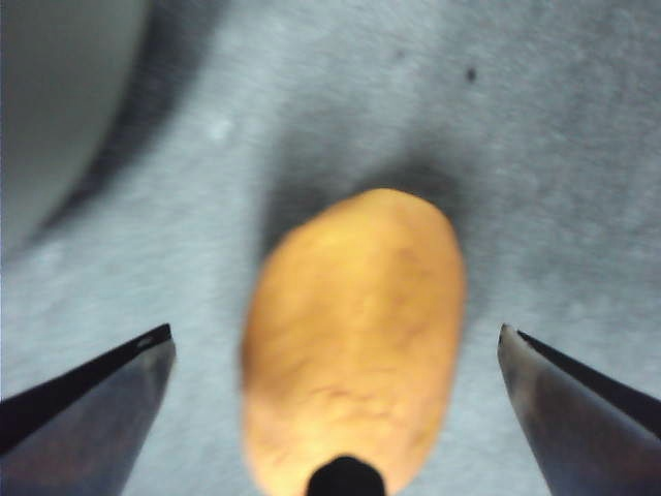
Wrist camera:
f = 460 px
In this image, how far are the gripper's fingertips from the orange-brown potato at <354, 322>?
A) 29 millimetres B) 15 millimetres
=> A) 29 millimetres
